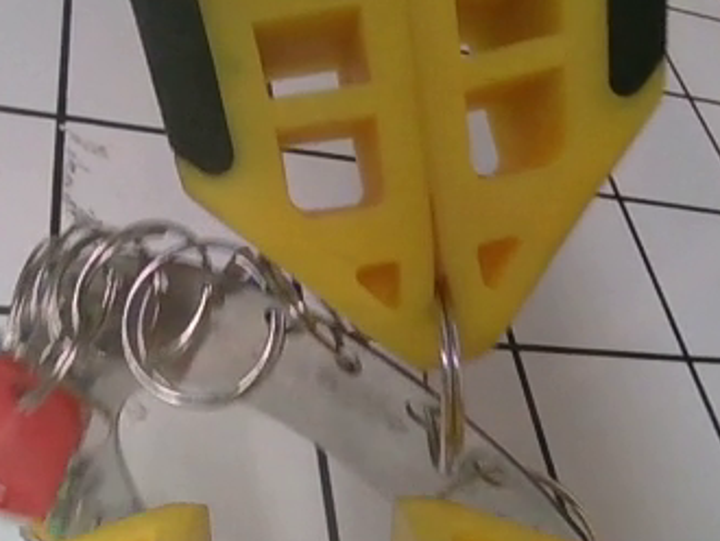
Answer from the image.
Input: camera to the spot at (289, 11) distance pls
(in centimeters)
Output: It's about 8.0 cm away.
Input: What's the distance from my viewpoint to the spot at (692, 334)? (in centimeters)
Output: Around 44.5 cm.
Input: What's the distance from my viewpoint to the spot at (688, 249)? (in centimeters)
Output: 48.4 cm, roughly.
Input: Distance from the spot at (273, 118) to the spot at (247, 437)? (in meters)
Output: ~0.244 m
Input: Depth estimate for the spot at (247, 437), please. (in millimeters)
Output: Close to 314 mm.
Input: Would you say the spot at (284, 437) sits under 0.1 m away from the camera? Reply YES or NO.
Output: NO
